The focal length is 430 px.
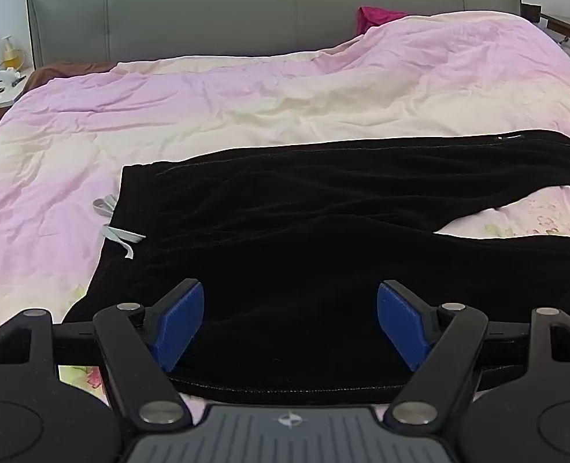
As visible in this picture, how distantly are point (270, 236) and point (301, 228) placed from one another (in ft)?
0.142

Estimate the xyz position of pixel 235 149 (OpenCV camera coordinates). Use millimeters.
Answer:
(-89, -146, 759)

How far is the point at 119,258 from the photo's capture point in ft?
1.704

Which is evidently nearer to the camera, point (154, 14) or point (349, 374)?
point (349, 374)

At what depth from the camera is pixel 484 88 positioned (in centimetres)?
95.5

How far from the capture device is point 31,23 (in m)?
1.178

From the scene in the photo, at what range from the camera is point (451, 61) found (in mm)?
1020

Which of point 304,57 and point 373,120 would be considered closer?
point 373,120

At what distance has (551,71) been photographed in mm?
1003

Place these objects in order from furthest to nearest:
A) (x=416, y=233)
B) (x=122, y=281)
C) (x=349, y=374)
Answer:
(x=416, y=233) > (x=122, y=281) > (x=349, y=374)

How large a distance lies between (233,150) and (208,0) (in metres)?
0.761

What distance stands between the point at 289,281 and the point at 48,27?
1.286m

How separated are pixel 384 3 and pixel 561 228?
3.507ft

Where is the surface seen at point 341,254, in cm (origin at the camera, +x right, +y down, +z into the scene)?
(7.0, 2.8, 53.6)

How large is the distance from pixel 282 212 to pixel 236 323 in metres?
0.199

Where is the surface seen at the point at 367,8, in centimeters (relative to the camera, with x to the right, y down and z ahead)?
(27.3, -72.5, 126.8)

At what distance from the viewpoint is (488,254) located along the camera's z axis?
1.752 ft

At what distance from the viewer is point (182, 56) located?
125.1 centimetres

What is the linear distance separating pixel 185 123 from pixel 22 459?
0.870 m

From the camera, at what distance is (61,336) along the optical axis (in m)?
0.088

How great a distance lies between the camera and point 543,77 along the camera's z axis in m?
0.986

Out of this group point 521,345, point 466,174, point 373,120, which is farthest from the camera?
point 373,120

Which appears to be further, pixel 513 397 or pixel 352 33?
pixel 352 33
